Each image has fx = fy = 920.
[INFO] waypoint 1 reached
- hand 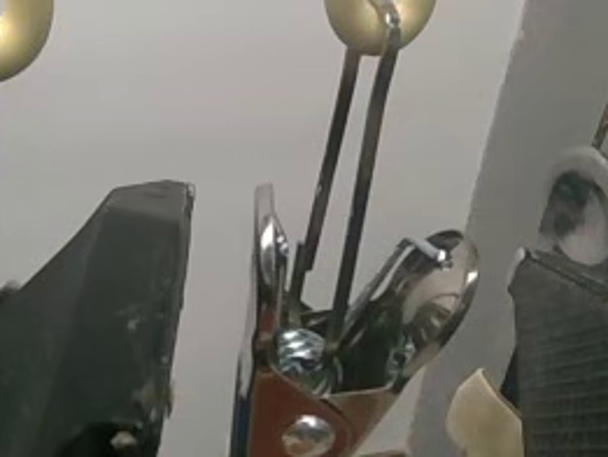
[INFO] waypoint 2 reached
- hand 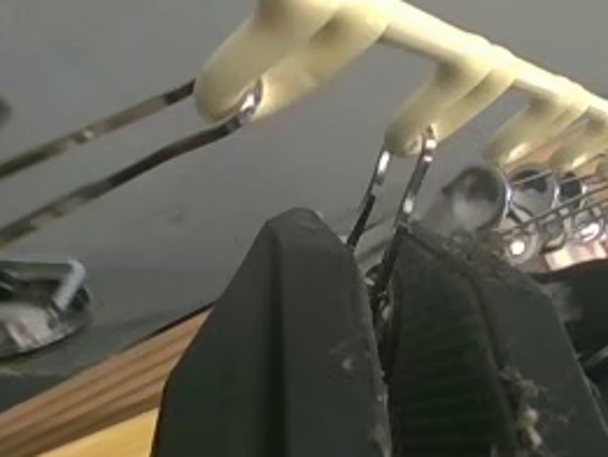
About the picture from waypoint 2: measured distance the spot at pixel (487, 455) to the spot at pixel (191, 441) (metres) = 0.02
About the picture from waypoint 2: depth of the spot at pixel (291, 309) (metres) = 0.07
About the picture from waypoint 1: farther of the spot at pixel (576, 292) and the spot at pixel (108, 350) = spot at pixel (576, 292)
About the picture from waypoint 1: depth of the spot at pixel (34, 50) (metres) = 0.13
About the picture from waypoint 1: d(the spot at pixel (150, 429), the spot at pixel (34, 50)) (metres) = 0.08
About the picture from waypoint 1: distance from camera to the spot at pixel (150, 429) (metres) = 0.07
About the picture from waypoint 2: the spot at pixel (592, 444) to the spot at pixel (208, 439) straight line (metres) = 0.03
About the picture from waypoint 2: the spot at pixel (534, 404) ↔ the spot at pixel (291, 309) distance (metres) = 0.02
